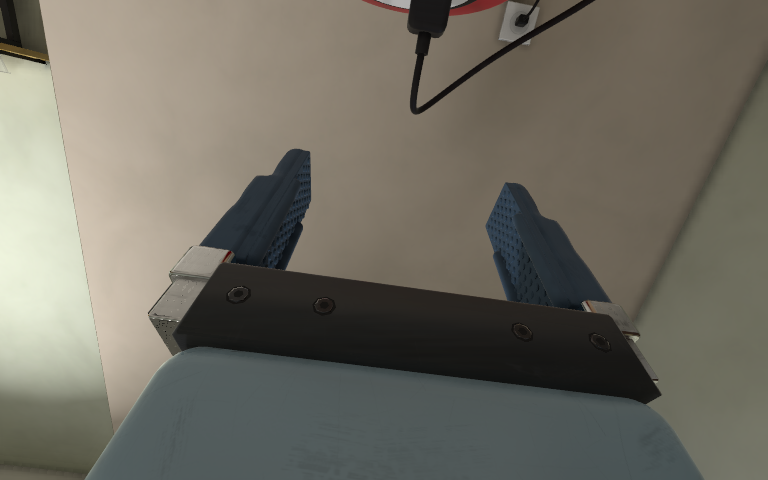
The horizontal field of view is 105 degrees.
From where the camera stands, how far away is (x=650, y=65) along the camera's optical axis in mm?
792

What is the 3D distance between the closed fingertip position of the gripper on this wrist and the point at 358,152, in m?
0.759

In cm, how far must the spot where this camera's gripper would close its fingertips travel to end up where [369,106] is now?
76.4

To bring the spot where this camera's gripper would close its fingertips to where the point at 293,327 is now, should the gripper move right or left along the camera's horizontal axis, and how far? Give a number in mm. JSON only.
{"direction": "left", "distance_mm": 28}

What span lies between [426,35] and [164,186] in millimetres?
997

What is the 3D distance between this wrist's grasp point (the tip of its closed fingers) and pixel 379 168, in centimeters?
75.6

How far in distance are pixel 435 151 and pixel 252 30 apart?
0.582 meters

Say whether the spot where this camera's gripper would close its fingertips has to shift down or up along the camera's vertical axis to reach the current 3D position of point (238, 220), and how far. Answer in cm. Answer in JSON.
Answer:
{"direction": "down", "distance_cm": 1.9}

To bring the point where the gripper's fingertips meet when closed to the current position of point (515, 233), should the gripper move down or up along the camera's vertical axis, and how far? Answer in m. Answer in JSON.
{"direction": "down", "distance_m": 0.022}

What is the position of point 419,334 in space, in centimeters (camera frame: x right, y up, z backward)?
(0.7, -1.9, -6.0)

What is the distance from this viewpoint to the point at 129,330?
1.072 metres

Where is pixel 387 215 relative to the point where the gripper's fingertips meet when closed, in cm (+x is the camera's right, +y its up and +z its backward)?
(0.1, 5.2, -77.8)

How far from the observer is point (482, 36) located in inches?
30.44

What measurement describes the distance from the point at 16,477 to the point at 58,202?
150.0 centimetres

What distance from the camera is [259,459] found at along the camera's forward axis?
0.133 ft

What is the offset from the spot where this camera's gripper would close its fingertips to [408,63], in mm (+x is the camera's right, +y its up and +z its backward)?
(56, 451, -643)

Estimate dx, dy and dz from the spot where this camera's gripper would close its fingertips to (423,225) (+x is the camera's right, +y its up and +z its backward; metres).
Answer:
(0.115, 0.021, -0.787)

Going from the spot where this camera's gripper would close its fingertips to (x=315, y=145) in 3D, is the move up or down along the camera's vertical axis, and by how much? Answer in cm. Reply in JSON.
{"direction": "up", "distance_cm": 25.2}

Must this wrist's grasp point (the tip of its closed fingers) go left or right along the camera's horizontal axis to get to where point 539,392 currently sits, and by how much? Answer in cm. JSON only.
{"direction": "right", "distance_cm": 1.9}

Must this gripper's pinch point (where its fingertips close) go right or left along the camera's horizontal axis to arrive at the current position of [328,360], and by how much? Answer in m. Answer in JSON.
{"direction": "left", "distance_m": 0.021}
